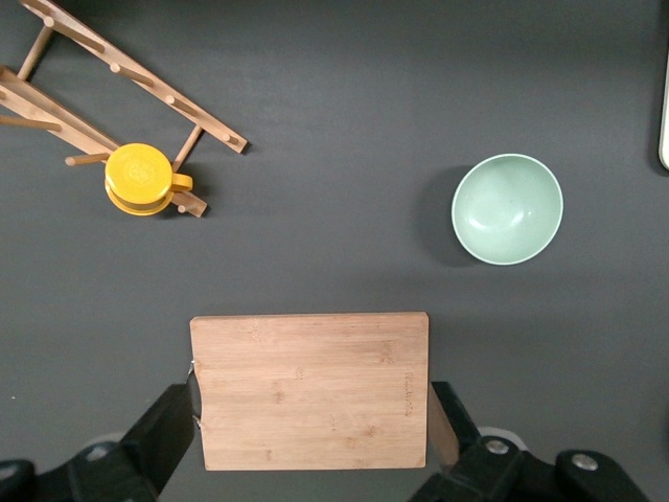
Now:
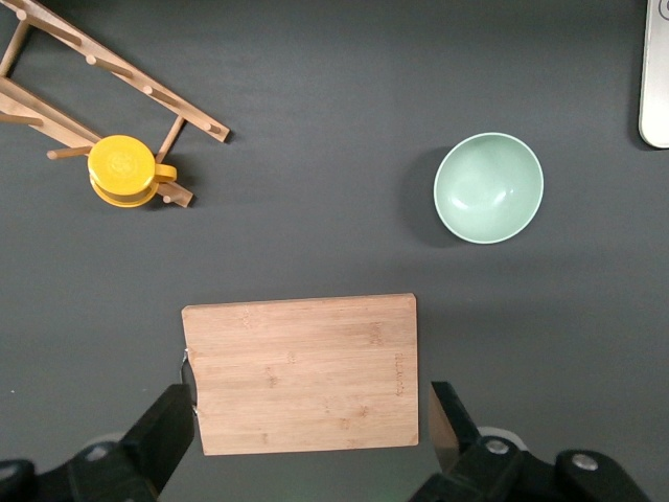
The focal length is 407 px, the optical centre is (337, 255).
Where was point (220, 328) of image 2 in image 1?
[228, 341]
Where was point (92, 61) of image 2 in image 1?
[116, 69]
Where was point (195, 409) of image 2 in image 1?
[199, 422]
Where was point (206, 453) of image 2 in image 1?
[208, 468]
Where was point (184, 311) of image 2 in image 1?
[192, 322]
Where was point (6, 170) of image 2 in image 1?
[20, 174]
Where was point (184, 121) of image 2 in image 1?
[202, 131]
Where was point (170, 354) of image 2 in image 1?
[176, 364]
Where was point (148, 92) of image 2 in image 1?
[170, 102]
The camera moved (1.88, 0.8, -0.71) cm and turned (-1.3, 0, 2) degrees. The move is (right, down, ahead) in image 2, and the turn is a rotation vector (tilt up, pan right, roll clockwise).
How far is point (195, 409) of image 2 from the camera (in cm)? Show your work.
In image 1: (199, 422)
Lens distortion: small
Without the rotation = (199, 422) rotated by (1.3, 0, -2) degrees = (206, 416)
Shift in x = 206 − 195 = 11 px
Pixels from centre = 206 − 337 = -131 px
Depth = (focal length × move right − pixels from centre × move ahead) ÷ shift = (407 × 1.88 − (-131) × (-0.71)) ÷ 11 = (765.16 − 93.01) ÷ 11 = 672.15 ÷ 11 = 61.1 cm
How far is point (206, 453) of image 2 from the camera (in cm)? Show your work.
In image 1: (208, 468)
Lens distortion: small
Without the rotation = (208, 468) rotated by (1.3, 0, -2) degrees = (217, 461)
Shift in x = 217 − 206 = 11 px
Pixels from centre = 217 − 337 = -120 px
Depth = (focal length × move right − pixels from centre × move ahead) ÷ shift = (407 × 1.88 − (-120) × (-0.71)) ÷ 11 = (765.16 − 85.2) ÷ 11 = 679.96 ÷ 11 = 61.8 cm
